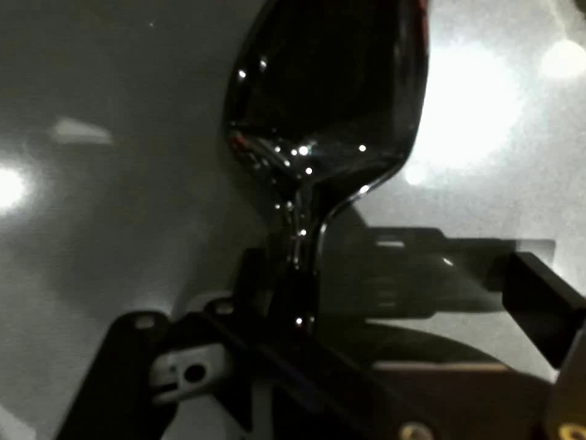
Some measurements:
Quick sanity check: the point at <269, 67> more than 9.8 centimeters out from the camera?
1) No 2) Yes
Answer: 2
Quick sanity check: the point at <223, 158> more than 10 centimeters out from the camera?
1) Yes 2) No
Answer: 1
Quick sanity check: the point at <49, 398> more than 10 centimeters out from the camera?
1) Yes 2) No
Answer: 1
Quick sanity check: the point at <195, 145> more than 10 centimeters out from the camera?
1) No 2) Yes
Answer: 2
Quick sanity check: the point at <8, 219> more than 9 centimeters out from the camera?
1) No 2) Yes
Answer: 2
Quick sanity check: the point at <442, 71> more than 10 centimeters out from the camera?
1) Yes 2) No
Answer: 1
